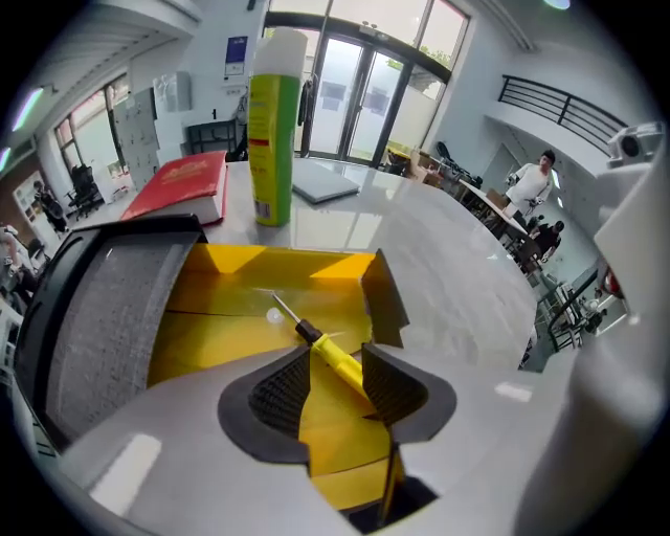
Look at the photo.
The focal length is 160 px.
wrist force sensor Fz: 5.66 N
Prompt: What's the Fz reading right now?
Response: Fz is reading 5.66 N.

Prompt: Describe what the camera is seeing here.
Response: A wide-angle view over a dark gripper shows a yellow screwdriver in an open yellow-lined box, with a red book and a green-and-yellow can behind it and people working in a bright room.

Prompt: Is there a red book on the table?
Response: Yes, there is.

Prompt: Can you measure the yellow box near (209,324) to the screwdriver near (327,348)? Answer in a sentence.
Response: Taking depth into account, the yellow box near (209,324) and the screwdriver near (327,348) are 11.3 cm apart.

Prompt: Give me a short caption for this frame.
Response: A gripper reaches toward a yellow-handled tool on a white table in a bright workspace.

